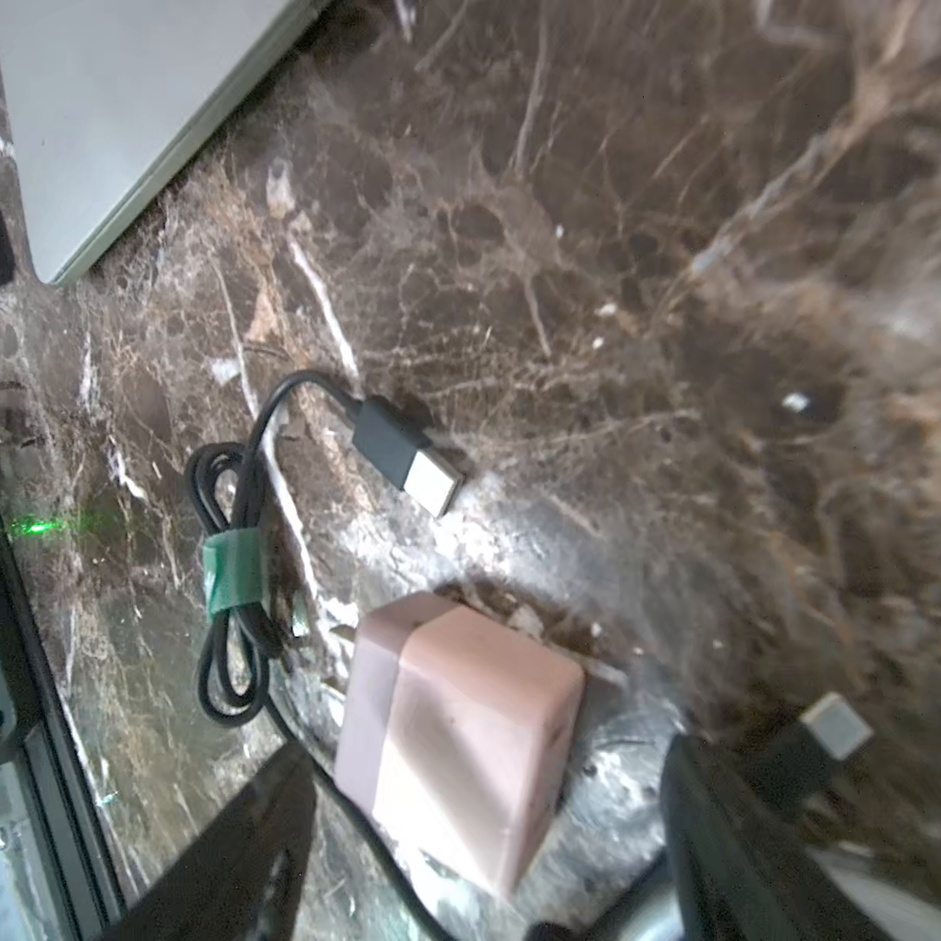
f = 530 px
Straight-line range from the fingertips to the pink charger: 10 mm.
Counting only the direction the gripper points, the silver laptop is ahead of the jaw tips by 149 mm.
As shown by the wrist cam, the gripper reaches the silver laptop in aim by moving up.
Relative to where the jaws point in the wrist view, the connector @ [391, 442] is 34 mm up.
To be in line with the connector @ [391, 442], the fingertips should slide 26 mm left.
Along where the gripper points, the separation between its tips and the connector @ [391, 442] is 57 mm.
